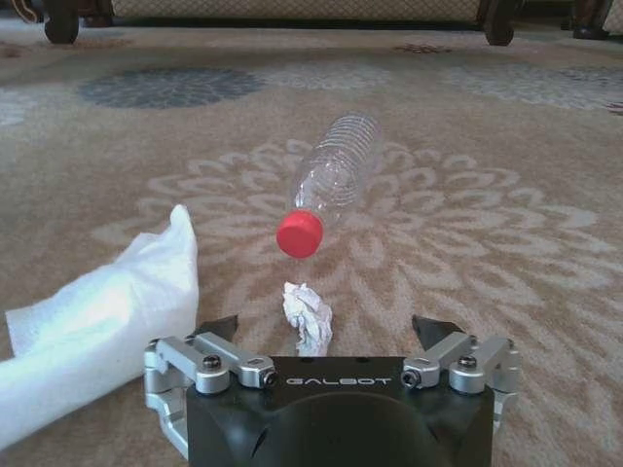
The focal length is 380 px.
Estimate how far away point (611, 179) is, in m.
0.427
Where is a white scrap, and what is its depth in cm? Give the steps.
Pixel: (308, 316)
Endpoints: (287, 319), (331, 319)
Size in the image = 331 - 287 = 44 px
Physical size ≈ 2.7 cm
Distance = focal length · physical size / size in the image = 380 · 2.7 / 44 = 23.3 cm
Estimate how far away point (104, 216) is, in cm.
34.6
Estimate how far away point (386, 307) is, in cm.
25.5
